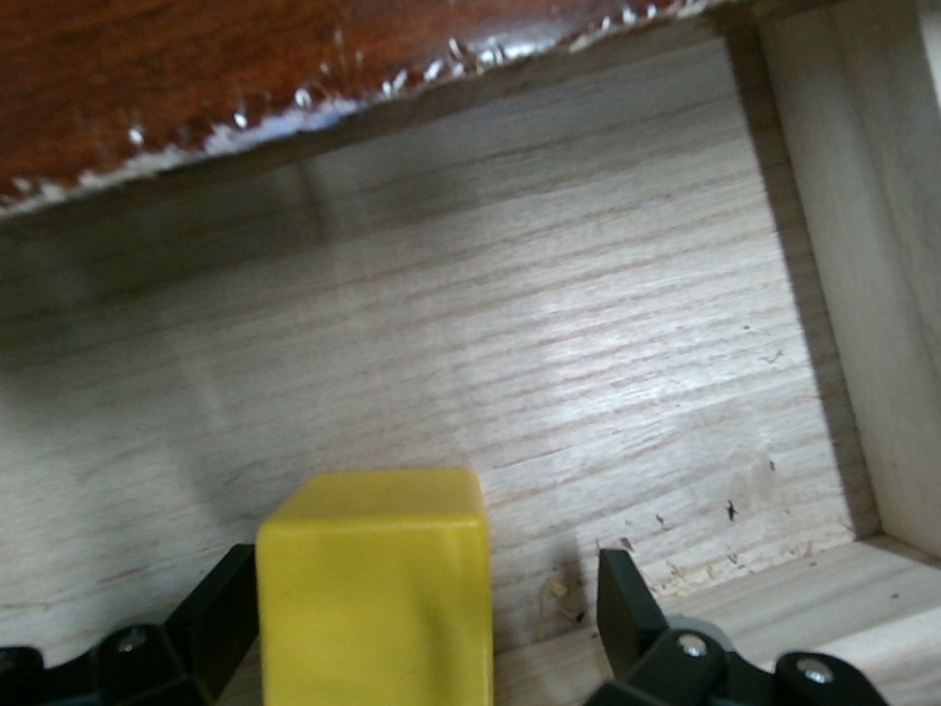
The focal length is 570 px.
To be in line with the block at 375,581, the fingertips should slide 10 millimeters left.
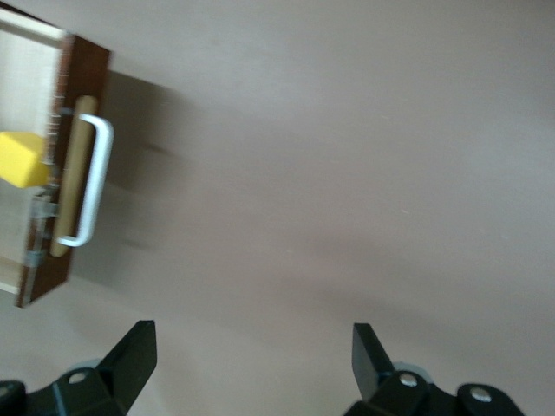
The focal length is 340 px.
To be in line with the handle at 88,187, the fingertips should slide 218 millimeters left.
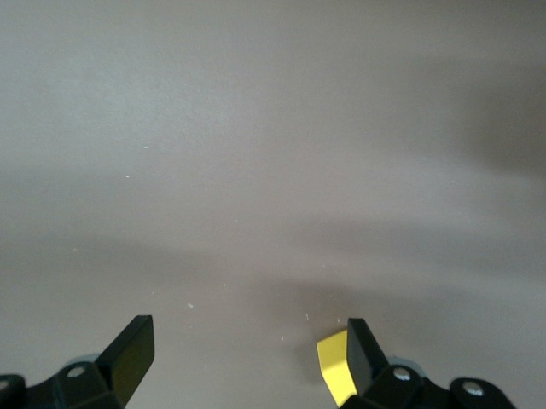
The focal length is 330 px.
To be in line with the block at 336,367, the fingertips should slide 67 millimeters right.
